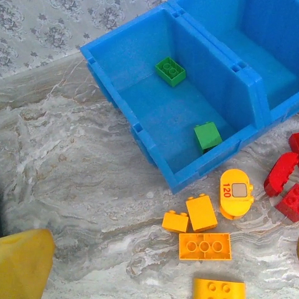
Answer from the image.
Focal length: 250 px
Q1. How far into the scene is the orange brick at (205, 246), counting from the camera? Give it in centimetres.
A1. 31 cm

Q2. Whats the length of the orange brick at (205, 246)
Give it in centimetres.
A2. 7 cm

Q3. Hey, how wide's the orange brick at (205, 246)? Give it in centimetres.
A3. 3 cm

